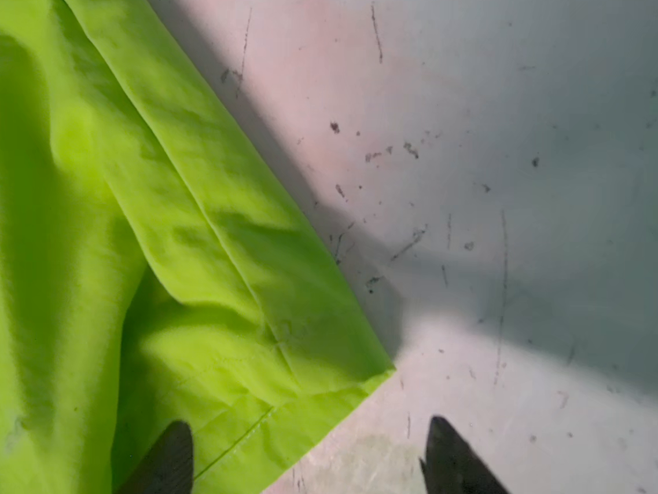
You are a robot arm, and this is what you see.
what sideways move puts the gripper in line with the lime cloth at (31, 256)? Left by 10.1 cm.
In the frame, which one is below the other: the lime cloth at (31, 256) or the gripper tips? The gripper tips.
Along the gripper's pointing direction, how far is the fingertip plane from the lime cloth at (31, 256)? 6.5 cm.
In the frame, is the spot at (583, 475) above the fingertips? No.
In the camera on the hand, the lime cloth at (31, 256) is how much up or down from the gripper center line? Up by 0.6 cm.
